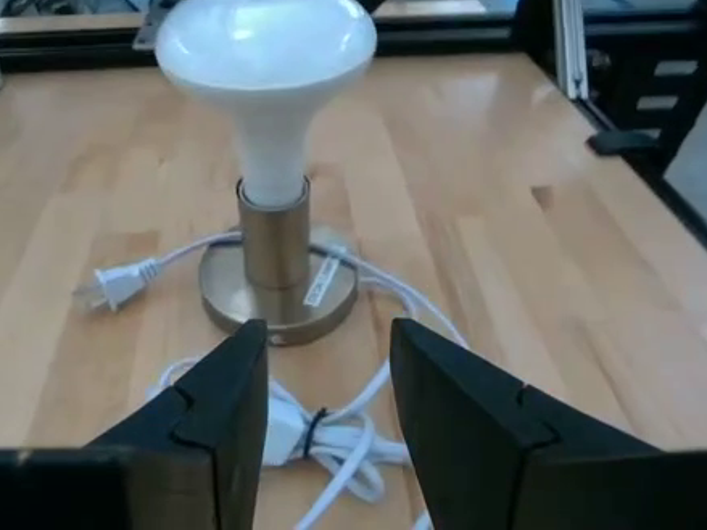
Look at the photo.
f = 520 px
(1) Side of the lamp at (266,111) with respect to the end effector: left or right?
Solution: left
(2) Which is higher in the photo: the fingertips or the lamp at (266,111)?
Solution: the lamp at (266,111)
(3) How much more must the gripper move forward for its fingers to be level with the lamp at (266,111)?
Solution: 11.3 centimeters
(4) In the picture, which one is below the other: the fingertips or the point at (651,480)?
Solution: the point at (651,480)
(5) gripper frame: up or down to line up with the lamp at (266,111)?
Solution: up
